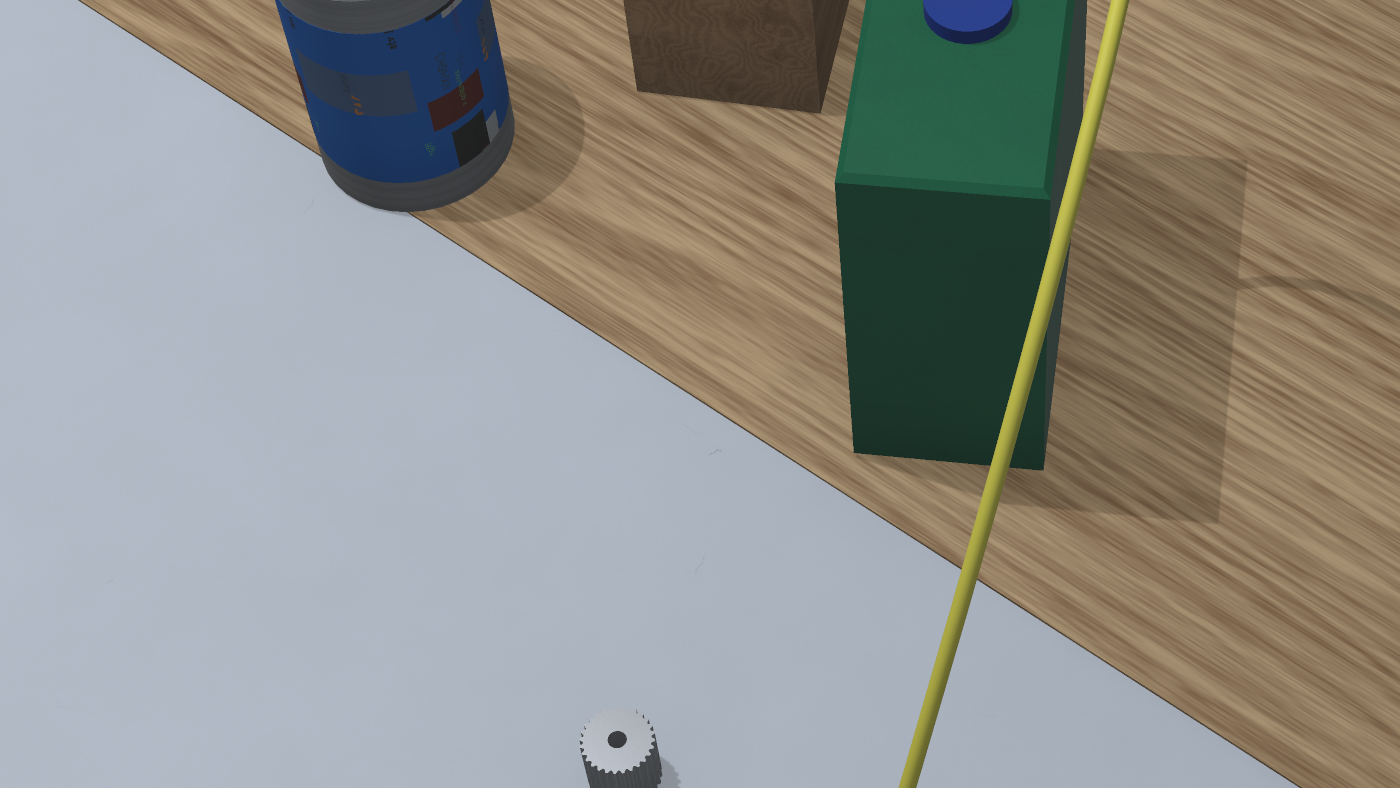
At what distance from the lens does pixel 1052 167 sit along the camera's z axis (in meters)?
0.778

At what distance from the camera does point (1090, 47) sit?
0.968 metres

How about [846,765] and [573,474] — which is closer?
[846,765]

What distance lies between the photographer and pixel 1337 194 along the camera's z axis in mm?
929

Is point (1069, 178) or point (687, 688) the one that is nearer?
point (1069, 178)

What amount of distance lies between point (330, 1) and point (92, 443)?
0.155 meters

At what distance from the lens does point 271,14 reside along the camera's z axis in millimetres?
1004

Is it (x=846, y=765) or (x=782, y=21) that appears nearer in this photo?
(x=846, y=765)

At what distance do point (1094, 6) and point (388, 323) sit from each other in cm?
24.9

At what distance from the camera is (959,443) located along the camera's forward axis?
0.875 m

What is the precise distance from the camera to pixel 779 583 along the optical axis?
0.870m

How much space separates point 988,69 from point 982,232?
0.043 meters

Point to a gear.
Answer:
[620, 750]

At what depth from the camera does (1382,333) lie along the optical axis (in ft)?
2.950

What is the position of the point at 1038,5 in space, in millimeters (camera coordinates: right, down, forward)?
(90, -103, 806)

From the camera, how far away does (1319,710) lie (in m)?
0.832

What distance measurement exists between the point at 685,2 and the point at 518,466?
152 mm

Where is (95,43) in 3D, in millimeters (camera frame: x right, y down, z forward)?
(-199, -116, 1004)
